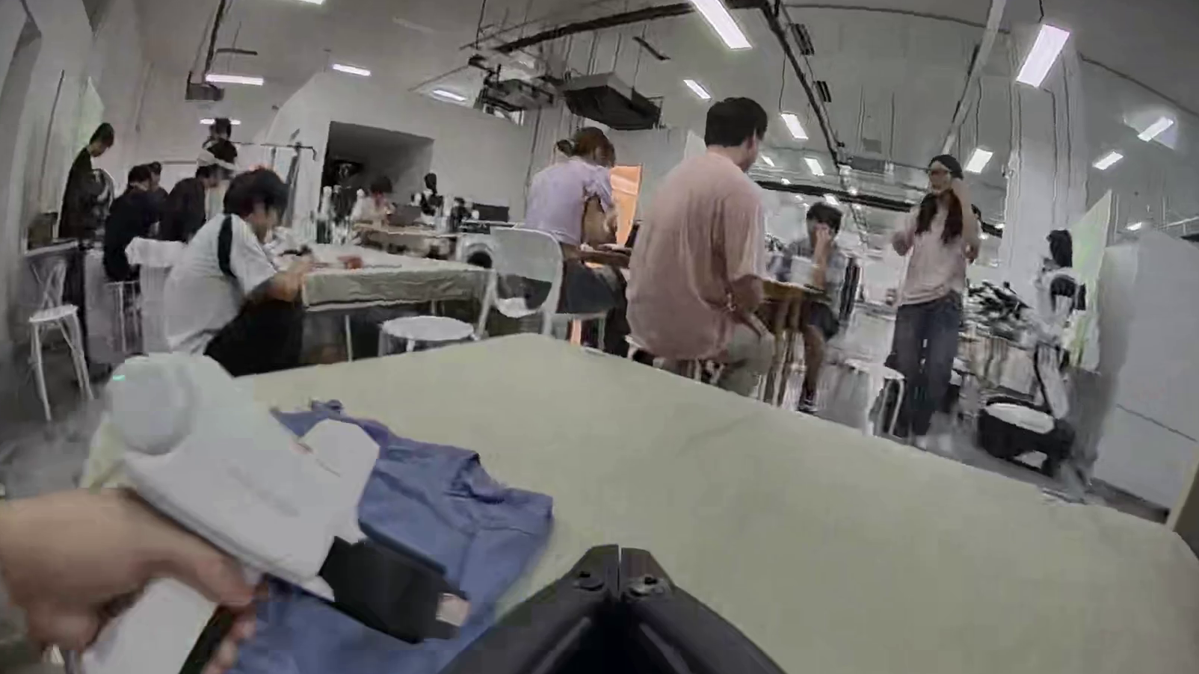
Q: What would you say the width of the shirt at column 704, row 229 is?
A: Close to 38.5 cm.
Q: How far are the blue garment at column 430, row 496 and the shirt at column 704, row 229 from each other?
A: It comes to 111.9 cm.
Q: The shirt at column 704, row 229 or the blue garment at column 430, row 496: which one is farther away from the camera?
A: The shirt is further.
